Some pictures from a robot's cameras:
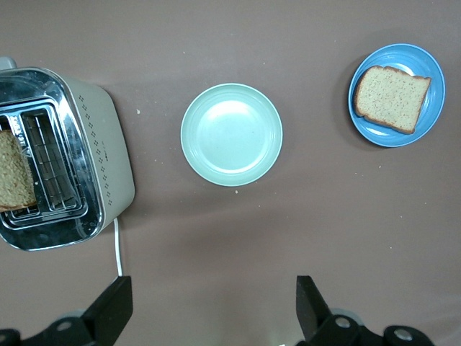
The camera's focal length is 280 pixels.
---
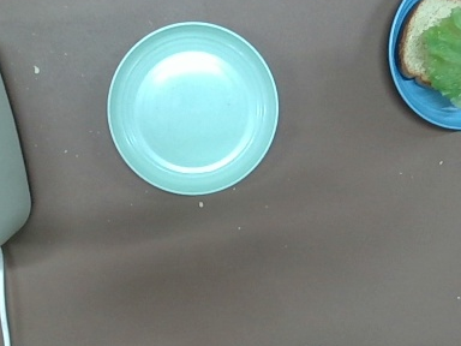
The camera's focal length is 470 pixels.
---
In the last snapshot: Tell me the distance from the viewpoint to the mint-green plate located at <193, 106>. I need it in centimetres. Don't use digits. fifty-six centimetres
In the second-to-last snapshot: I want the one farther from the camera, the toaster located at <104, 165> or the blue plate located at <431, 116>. the blue plate
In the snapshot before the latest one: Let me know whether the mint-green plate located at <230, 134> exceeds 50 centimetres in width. no
